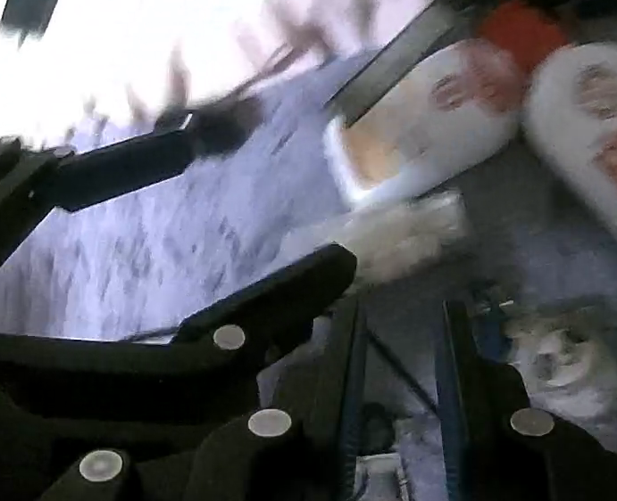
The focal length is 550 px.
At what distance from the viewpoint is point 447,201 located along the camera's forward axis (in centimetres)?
22.8

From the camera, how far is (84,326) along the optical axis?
35.2 centimetres

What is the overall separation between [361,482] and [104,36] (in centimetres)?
32.9

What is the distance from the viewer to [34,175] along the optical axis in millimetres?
167

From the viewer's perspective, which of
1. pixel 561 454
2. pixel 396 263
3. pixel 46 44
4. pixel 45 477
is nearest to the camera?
pixel 561 454

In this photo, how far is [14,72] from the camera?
0.423m

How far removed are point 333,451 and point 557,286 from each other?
0.555 feet

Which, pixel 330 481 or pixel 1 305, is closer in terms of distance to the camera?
pixel 330 481

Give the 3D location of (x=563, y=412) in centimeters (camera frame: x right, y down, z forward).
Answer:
(9.3, 6.4, 18.6)

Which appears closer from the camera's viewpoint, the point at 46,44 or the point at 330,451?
the point at 330,451

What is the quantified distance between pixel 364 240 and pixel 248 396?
0.120 metres

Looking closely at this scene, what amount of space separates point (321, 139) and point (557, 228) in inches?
5.26

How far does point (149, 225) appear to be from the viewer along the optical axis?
342 millimetres

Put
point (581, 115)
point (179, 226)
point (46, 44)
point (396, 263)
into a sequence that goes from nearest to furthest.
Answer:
point (581, 115)
point (396, 263)
point (179, 226)
point (46, 44)

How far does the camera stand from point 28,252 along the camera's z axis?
40.6 centimetres

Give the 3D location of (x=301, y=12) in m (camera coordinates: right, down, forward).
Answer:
(-0.007, -0.129, 0.280)

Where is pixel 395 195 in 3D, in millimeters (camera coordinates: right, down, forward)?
(40, -25, 249)

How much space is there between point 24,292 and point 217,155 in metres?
0.210

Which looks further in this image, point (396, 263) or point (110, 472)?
point (396, 263)

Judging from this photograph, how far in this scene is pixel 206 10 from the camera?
306 millimetres

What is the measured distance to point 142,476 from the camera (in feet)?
0.265

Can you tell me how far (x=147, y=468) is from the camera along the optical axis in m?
0.083

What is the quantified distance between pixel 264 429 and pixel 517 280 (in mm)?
172
